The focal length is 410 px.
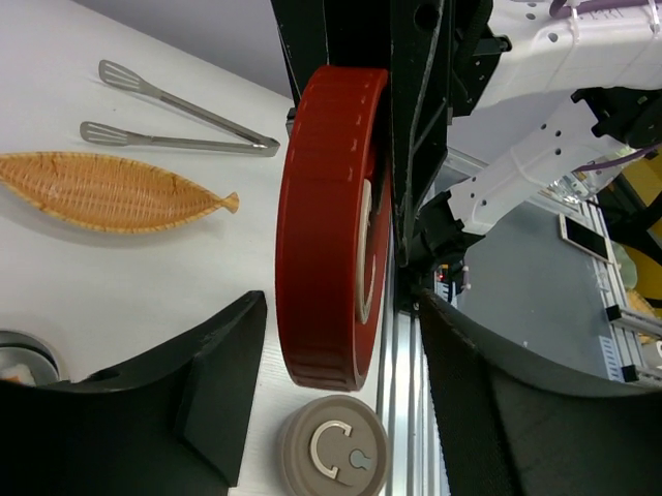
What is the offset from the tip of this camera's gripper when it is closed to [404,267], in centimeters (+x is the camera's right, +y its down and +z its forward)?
(10.8, 1.0, 49.2)

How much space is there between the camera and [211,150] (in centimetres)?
60.7

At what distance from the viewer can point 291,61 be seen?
144 millimetres

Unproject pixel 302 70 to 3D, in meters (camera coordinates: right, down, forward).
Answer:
(-0.012, -0.064, 0.144)

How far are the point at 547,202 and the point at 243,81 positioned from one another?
2.318 feet

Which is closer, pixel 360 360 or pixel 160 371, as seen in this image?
pixel 160 371

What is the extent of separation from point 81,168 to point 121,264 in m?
0.129

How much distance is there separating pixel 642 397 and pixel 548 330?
2.600 feet

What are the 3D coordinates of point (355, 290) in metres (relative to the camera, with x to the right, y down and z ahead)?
(0.005, 0.011, 0.106)

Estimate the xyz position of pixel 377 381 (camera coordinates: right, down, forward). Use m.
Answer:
(0.055, 0.180, 0.545)

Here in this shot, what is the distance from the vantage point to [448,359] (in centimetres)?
8.4

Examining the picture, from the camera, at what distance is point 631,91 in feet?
1.211

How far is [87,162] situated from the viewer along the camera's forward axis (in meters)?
0.488

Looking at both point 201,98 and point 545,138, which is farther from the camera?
point 201,98

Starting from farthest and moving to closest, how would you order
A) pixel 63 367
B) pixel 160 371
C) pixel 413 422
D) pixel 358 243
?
pixel 413 422
pixel 63 367
pixel 358 243
pixel 160 371

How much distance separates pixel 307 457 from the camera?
16.10 inches

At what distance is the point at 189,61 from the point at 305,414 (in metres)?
0.586

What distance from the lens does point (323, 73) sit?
0.401ft

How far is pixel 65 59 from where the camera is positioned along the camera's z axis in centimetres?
57.1

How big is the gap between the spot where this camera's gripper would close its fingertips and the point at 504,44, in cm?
22.9

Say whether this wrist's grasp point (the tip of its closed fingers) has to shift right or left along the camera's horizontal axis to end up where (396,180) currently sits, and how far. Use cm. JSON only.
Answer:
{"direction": "right", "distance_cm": 1.9}

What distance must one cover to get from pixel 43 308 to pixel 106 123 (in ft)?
0.884

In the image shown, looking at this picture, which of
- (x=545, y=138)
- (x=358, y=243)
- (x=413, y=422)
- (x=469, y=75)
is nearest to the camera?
(x=358, y=243)

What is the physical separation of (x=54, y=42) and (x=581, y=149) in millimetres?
707

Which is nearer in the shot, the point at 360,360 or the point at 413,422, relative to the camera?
the point at 360,360

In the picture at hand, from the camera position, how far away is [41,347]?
378 millimetres

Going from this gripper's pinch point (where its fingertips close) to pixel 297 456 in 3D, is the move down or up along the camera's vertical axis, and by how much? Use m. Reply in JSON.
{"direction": "down", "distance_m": 0.190}
